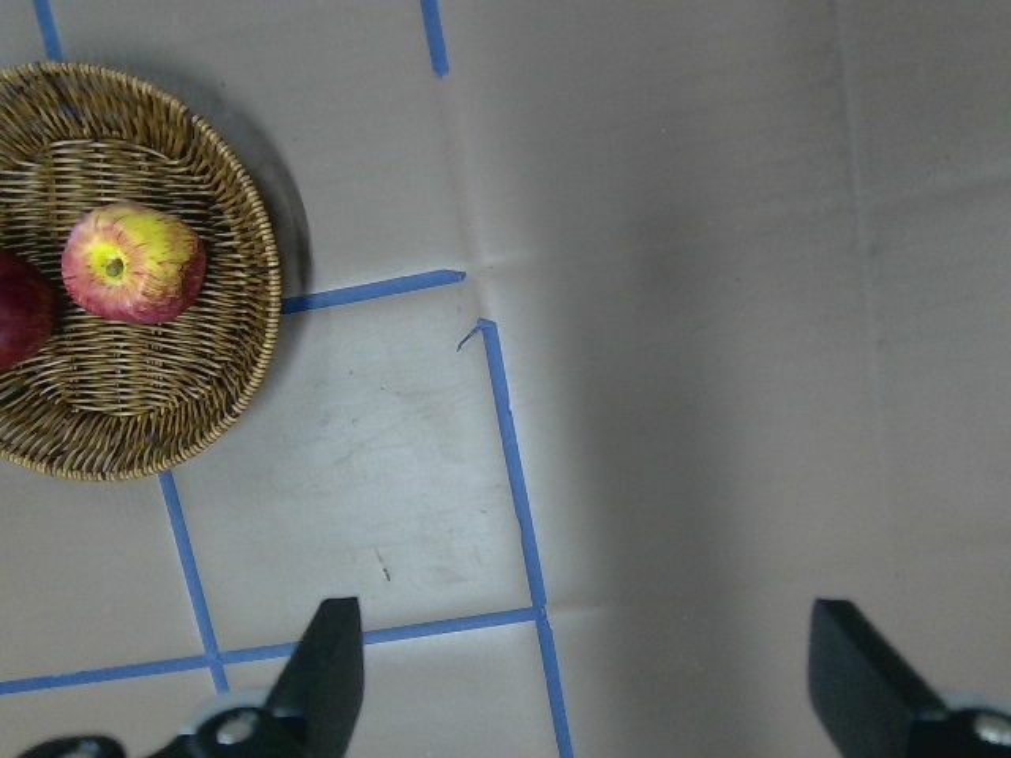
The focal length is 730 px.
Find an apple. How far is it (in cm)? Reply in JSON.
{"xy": [136, 264], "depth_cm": 41.3}
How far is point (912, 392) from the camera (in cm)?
47.0
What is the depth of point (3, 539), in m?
0.515
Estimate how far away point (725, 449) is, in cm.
48.2
